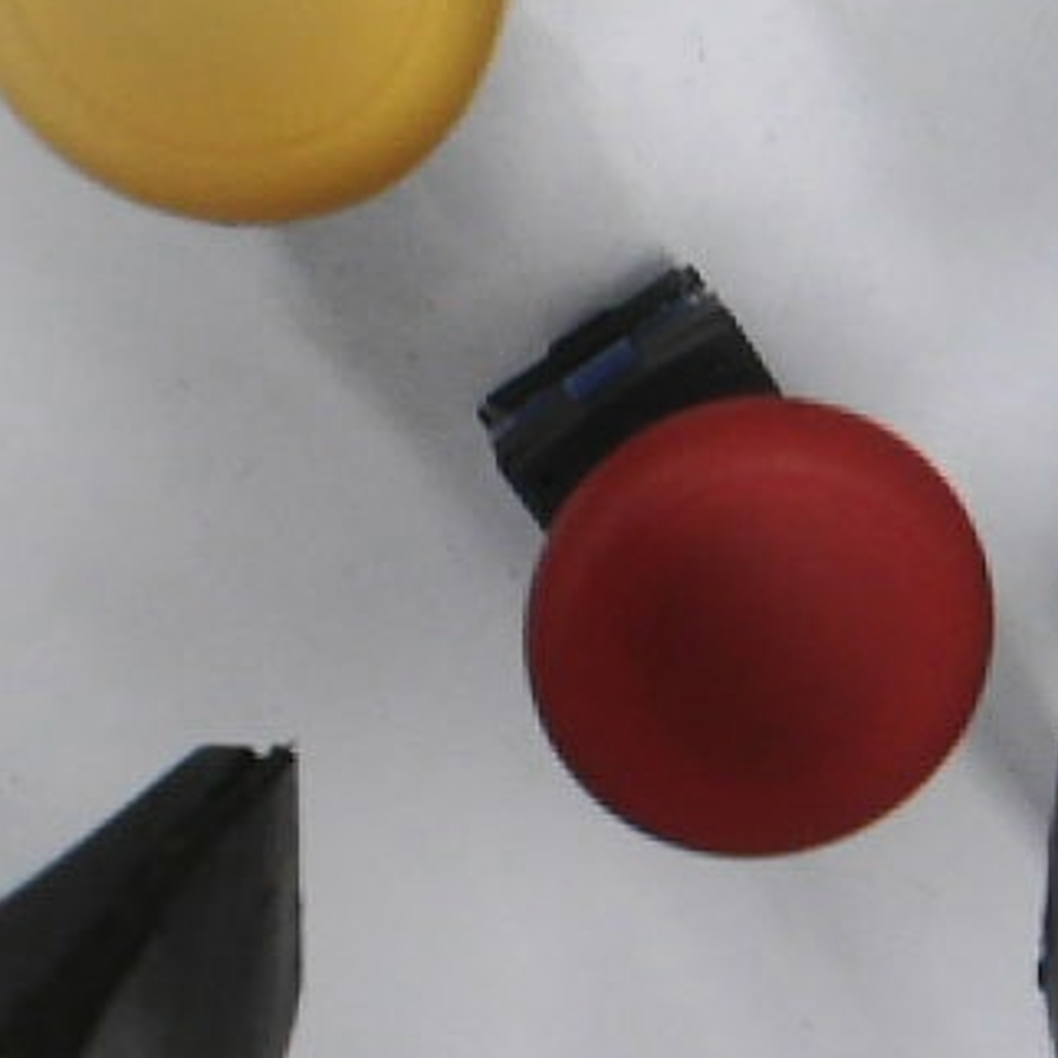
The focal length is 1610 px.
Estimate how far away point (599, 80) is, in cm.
18.9
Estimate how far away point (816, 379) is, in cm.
20.1
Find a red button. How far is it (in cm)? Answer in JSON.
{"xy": [760, 596], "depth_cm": 12.6}
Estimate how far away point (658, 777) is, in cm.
12.9
